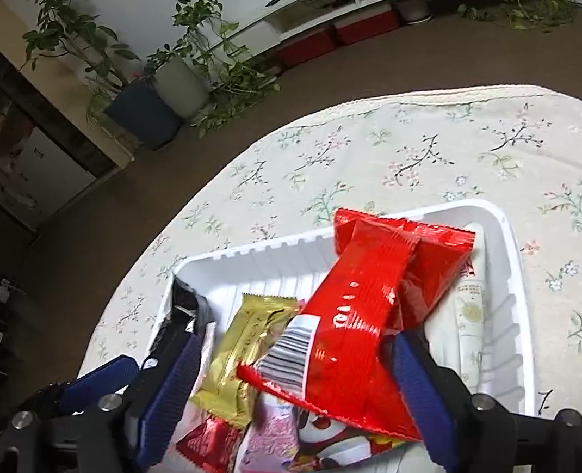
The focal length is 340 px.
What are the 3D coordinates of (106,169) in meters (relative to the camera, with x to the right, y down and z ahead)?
(-1.744, -0.651, 2.779)

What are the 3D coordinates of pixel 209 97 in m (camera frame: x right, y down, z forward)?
(-0.577, -0.981, 2.164)

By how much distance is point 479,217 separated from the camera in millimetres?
168

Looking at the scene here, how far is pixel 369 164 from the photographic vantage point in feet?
0.90

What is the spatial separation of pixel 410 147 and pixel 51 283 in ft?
10.03

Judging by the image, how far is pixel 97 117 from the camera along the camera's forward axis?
2.35 m

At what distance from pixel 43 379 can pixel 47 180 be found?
8.092 feet

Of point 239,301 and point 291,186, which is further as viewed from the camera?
point 291,186

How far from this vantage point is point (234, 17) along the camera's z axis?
1.83 m

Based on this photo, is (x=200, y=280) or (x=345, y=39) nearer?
(x=200, y=280)

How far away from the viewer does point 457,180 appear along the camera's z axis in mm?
215

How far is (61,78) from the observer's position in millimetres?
2103

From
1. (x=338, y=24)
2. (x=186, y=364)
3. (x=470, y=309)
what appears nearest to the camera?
(x=186, y=364)

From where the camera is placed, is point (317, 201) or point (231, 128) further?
point (231, 128)

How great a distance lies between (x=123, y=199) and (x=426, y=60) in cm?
215.1

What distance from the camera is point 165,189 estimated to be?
6.120 ft

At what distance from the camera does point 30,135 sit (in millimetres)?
2493

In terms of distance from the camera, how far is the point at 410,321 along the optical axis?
0.13m

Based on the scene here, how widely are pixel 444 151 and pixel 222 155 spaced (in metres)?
1.56

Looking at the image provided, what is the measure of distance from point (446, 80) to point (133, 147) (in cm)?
255.7

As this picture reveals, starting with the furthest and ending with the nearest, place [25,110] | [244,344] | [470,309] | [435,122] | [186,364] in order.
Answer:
[25,110] → [435,122] → [244,344] → [470,309] → [186,364]

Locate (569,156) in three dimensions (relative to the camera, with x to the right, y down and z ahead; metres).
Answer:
(0.194, -0.058, 0.169)

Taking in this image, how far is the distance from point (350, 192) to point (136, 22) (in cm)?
244.4
